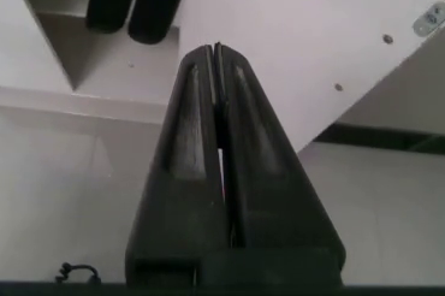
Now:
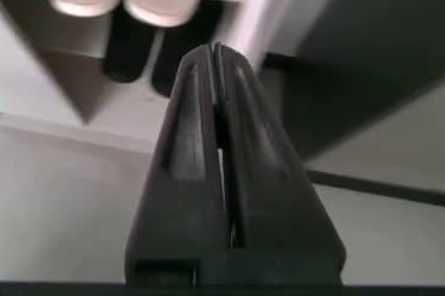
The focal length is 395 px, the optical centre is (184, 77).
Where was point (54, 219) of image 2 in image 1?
[49, 180]
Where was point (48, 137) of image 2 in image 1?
[41, 110]
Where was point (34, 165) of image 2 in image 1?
[28, 134]
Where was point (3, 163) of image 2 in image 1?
out of view
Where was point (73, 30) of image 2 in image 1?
out of view
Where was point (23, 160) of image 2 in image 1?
[18, 130]
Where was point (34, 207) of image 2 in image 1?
[29, 171]
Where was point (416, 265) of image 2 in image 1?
[382, 203]
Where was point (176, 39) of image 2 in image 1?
out of view
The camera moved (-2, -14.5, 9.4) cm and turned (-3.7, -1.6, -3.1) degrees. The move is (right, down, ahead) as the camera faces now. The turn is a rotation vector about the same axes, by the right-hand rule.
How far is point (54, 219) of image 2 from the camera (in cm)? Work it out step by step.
In image 1: (49, 180)
Lens distortion: small
Corrected for the turn = (49, 180) rotated by (3.7, 1.6, 3.1) degrees = (58, 145)
Parallax in y = 145 - 219 = -74 px
Pixels from centre = 145 - 77 = 68 px
Depth = (focal length × move down - pixels from centre × move ahead) / parallax = (395 × (-14.5) - 68 × 9.4) / (-74) = (-5727.5 - 639.2) / (-74) = -6366.7 / (-74) = 86.0 cm
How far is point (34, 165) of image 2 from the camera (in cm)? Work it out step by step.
In image 1: (28, 134)
Lens distortion: small
Corrected for the turn = (28, 134) rotated by (3.7, 1.6, 3.1) degrees = (39, 100)
Parallax in y = 100 - 165 = -65 px
Pixels from centre = 100 - 77 = 23 px
Depth = (focal length × move down - pixels from centre × move ahead) / parallax = (395 × (-14.5) - 23 × 9.4) / (-65) = (-5727.5 - 216.2) / (-65) = -5943.7 / (-65) = 91.4 cm
